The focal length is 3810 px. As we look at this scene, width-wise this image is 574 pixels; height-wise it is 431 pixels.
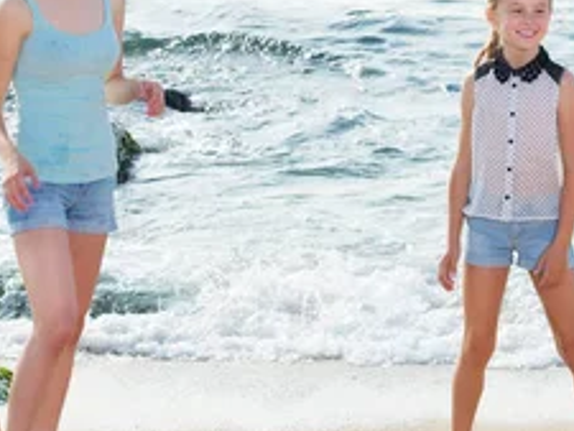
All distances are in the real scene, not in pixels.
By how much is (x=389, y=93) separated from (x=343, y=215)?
18.2ft

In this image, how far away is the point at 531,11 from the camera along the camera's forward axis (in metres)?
11.8

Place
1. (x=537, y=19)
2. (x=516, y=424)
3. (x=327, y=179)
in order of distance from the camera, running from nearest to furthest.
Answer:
1. (x=537, y=19)
2. (x=516, y=424)
3. (x=327, y=179)

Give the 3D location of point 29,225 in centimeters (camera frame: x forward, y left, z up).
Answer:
(1121, 76, -3)

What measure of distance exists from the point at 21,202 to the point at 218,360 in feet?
16.3

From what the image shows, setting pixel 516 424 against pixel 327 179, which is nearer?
pixel 516 424

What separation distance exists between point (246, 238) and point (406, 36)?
903 cm

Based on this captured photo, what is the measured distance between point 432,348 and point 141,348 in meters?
1.24

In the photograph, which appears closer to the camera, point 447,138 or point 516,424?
point 516,424

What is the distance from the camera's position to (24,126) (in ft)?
37.6

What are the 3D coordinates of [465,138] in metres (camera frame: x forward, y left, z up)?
(12.03, -0.56, 0.24)

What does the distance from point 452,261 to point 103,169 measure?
1161 mm

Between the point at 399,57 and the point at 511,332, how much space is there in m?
11.6

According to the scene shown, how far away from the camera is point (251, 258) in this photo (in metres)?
19.1

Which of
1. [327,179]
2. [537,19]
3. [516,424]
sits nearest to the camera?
[537,19]

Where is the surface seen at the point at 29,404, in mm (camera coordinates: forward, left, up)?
(11498, 776, -569)

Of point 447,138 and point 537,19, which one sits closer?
point 537,19

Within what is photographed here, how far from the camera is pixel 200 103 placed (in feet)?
85.1

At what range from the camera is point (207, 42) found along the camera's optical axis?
2916 cm

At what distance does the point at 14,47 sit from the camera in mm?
11332

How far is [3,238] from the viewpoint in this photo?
19630 mm

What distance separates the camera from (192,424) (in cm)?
1431

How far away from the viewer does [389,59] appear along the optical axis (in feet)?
90.8
